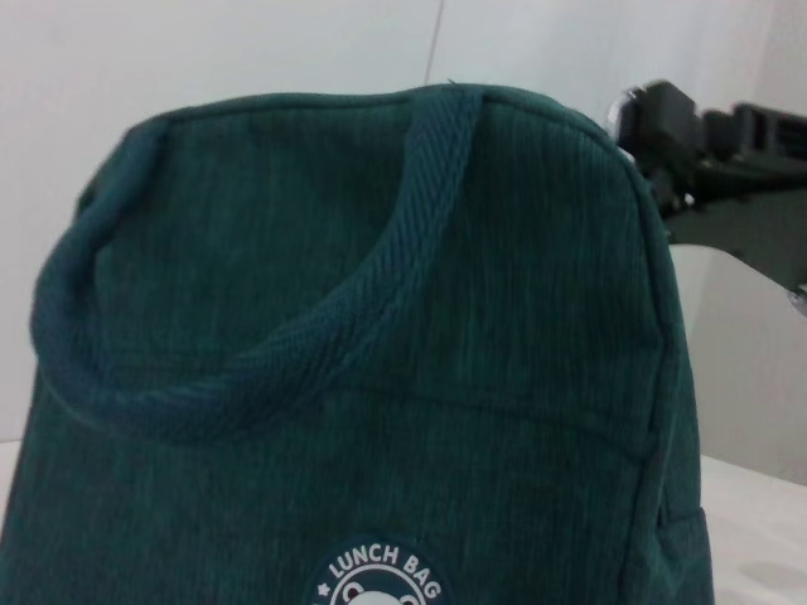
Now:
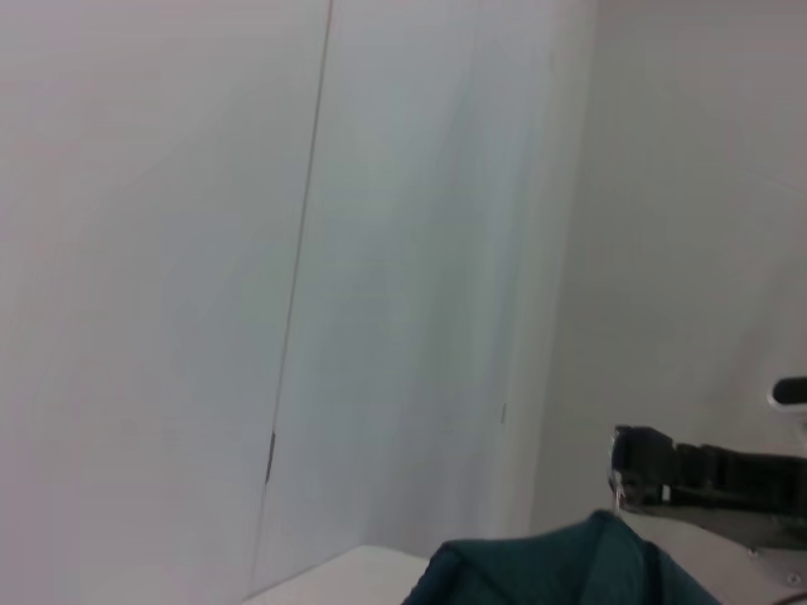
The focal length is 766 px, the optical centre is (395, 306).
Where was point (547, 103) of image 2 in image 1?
out of view
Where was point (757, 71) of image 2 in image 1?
out of view
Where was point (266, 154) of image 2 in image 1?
out of view
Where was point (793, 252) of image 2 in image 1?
out of view
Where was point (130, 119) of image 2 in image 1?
out of view
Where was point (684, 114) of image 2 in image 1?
out of view
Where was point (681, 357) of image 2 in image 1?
out of view
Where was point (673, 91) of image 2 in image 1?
out of view
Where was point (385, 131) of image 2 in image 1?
out of view
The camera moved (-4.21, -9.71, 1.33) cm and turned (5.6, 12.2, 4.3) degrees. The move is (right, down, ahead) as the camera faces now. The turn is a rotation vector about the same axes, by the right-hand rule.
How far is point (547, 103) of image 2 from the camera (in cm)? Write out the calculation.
In image 1: out of view, so can't triangulate
Depth: about 137.6 cm
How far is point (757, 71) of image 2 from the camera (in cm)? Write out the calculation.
In image 1: out of view, so can't triangulate
Depth: about 160.4 cm
